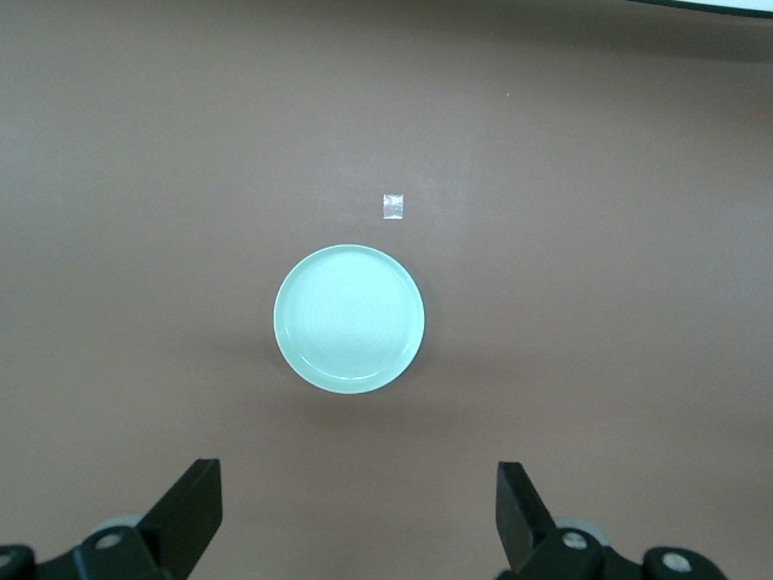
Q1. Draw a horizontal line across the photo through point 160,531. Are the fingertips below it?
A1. No

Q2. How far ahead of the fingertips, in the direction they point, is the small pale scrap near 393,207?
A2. 16.9 inches

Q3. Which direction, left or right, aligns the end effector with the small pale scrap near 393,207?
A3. Right

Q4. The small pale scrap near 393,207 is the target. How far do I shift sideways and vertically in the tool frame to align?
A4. Right: 0.5 inches; up: 5.3 inches

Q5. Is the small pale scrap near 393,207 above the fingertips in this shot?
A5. Yes

